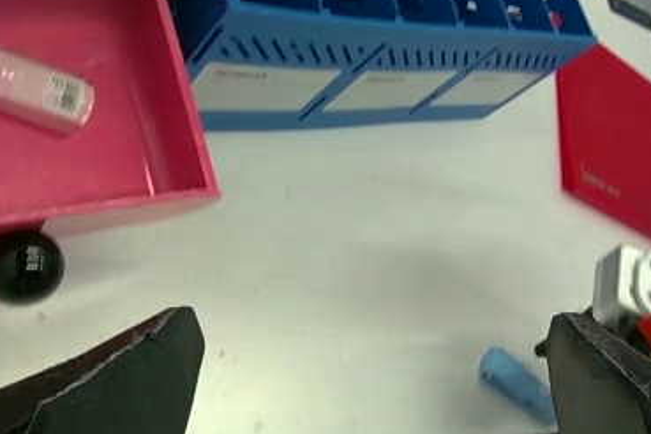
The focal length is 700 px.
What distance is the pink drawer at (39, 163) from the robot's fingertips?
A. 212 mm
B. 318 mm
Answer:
A
